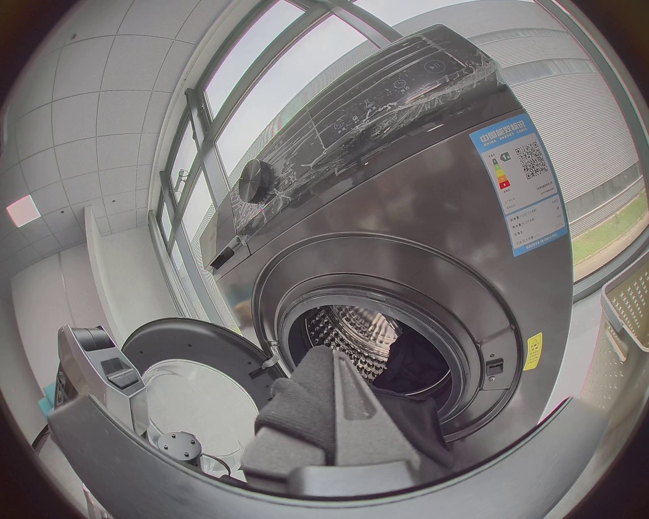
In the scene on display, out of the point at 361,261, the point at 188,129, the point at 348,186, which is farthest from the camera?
the point at 188,129

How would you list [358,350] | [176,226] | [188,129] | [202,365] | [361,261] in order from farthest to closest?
[176,226] > [188,129] > [358,350] > [202,365] > [361,261]

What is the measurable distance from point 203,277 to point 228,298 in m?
2.250

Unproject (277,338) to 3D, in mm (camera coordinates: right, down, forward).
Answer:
(-99, 163, 338)

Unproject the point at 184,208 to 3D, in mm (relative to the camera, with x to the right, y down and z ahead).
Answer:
(-1936, -693, 1966)

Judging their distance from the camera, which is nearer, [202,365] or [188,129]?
[202,365]

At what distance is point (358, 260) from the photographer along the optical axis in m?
0.191

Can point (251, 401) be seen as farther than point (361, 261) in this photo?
Yes

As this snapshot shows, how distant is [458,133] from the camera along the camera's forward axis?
10.2 cm

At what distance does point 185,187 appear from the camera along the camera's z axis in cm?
176.2

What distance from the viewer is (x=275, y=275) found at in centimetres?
26.8

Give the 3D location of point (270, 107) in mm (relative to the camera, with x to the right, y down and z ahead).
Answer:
(-360, -1017, 918)

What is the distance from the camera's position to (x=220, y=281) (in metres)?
0.374

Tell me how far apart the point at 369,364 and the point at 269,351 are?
0.290 meters

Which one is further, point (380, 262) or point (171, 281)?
point (171, 281)

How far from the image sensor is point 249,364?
0.312 meters

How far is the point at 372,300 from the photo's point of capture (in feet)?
0.639

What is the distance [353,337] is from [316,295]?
1.215 ft

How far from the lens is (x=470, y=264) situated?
0.130 metres

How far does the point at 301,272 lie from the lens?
24.0 cm

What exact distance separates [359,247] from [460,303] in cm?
12.1

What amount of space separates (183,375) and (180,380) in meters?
0.015

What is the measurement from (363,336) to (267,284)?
15.85 inches
